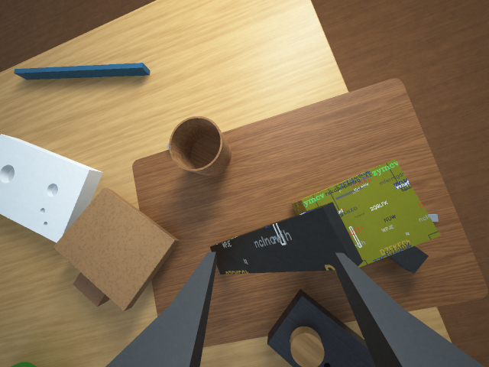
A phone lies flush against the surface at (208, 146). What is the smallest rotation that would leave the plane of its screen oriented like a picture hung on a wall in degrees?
around 90°
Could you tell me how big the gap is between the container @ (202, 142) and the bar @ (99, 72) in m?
around 0.153 metres
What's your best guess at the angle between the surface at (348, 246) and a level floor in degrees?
around 40°
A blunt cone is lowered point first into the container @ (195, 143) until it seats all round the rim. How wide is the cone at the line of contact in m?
around 0.066 metres
